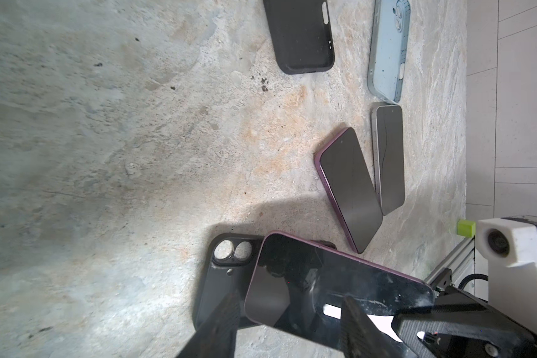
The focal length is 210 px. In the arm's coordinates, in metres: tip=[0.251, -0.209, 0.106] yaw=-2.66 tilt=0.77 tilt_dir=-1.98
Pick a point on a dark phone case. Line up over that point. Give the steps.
Dark phone case: pixel (293, 0)
Going straight down, the gripper lands at: (217, 249)
Error right in the image ~ 0.071 m
Error up in the image ~ 0.213 m
Image right, in the arm's axes = (cos(yaw), sin(yaw)) = (cos(-2.66), sin(-2.66)) = (-0.886, -0.463)
Image up, in the arm's axes = (-sin(yaw), cos(yaw)) = (0.463, -0.886)
Move = error right * image right + error up * image up = 0.071 * (-0.886, -0.463) + 0.213 * (0.463, -0.886) = (0.036, -0.222) m
Goal = tip + move = (0.251, -0.209) + (0.036, -0.222) = (0.287, -0.431) m
Length of the move = sqrt(0.036**2 + (-0.222)**2) = 0.225 m
Lined up to begin with (within 0.02 m)? 0.225 >= 0.02, so no
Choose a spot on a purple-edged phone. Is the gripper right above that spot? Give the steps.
Purple-edged phone: pixel (341, 166)
Going straight down, the gripper lands at: (217, 249)
Error right in the image ~ 0.139 m
Error up in the image ~ 0.066 m
Image right, in the arm's axes = (cos(yaw), sin(yaw)) = (cos(-2.66), sin(-2.66)) = (-0.886, -0.463)
Image up, in the arm's axes = (-sin(yaw), cos(yaw)) = (0.463, -0.886)
Move = error right * image right + error up * image up = 0.139 * (-0.886, -0.463) + 0.066 * (0.463, -0.886) = (-0.093, -0.123) m
Goal = tip + move = (0.251, -0.209) + (-0.093, -0.123) = (0.158, -0.332) m
Length of the move = sqrt((-0.093)**2 + (-0.123)**2) = 0.154 m
Lined up (within 0.02 m)? 0.154 >= 0.02, so no
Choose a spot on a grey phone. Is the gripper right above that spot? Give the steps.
Grey phone: pixel (387, 115)
Going straight down, the gripper lands at: (217, 249)
Error right in the image ~ 0.235 m
Error up in the image ~ 0.136 m
Image right, in the arm's axes = (cos(yaw), sin(yaw)) = (cos(-2.66), sin(-2.66)) = (-0.886, -0.463)
Image up, in the arm's axes = (-sin(yaw), cos(yaw)) = (0.463, -0.886)
Move = error right * image right + error up * image up = 0.235 * (-0.886, -0.463) + 0.136 * (0.463, -0.886) = (-0.145, -0.229) m
Goal = tip + move = (0.251, -0.209) + (-0.145, -0.229) = (0.106, -0.438) m
Length of the move = sqrt((-0.145)**2 + (-0.229)**2) = 0.271 m
Lined up (within 0.02 m)? 0.271 >= 0.02, so no
